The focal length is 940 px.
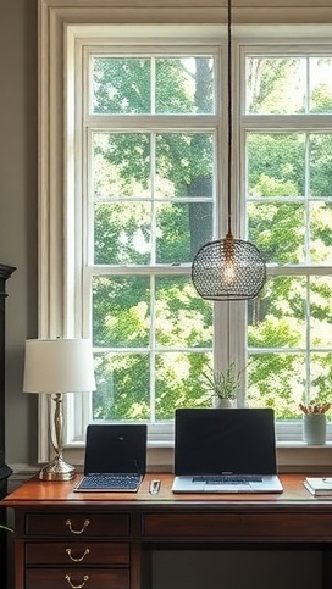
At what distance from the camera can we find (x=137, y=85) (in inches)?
181

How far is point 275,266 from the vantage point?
443 cm

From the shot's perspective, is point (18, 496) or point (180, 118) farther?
point (180, 118)

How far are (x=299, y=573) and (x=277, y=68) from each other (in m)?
2.37

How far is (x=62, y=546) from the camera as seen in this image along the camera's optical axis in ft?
11.4

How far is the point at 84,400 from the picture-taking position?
4.42 metres

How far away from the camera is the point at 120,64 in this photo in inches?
181

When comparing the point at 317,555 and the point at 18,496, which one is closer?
the point at 18,496

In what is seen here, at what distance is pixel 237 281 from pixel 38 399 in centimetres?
134

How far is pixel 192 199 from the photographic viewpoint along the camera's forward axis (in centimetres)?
450

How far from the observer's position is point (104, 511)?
11.4ft

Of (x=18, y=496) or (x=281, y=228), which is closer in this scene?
(x=18, y=496)

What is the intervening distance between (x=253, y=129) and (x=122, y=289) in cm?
97

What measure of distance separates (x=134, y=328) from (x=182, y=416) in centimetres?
66

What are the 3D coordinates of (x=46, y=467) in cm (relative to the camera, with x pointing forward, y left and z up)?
(399, 51, -74)

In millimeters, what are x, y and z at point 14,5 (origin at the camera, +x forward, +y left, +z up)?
(4466, 682, 1297)

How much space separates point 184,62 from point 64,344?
1.52 metres

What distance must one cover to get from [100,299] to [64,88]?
0.97 metres

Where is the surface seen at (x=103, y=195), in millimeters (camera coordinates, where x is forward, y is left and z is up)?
(4554, 295, 462)

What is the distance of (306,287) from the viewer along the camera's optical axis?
4.44 m

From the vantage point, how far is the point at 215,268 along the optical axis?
11.3 ft
